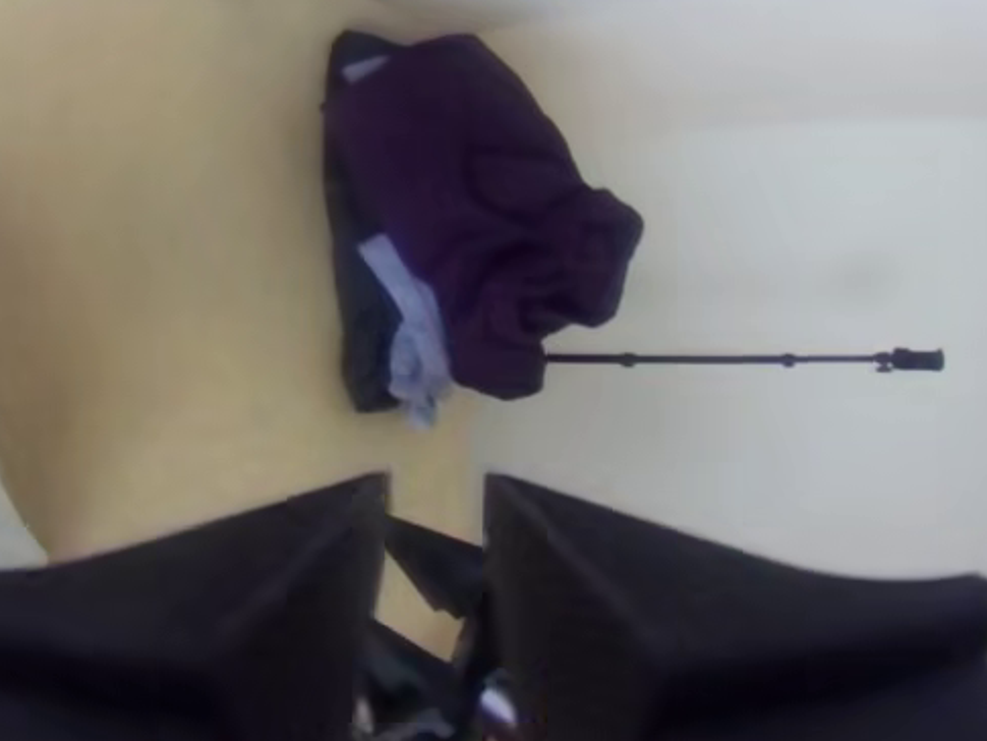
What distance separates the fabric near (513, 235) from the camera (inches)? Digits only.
20.3
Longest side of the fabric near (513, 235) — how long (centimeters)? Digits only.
24.8
